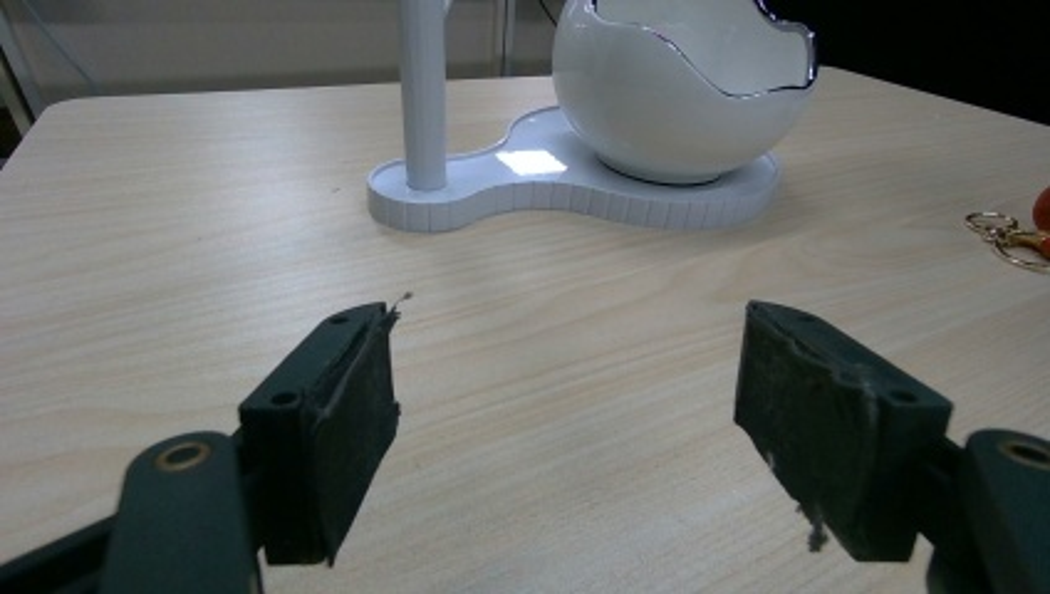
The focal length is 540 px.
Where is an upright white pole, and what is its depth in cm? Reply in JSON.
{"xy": [422, 85], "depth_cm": 23.6}
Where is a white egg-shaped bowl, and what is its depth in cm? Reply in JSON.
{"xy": [674, 85], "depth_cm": 23.3}
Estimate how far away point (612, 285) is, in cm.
23.7
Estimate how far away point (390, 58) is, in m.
1.488
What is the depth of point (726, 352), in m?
0.205
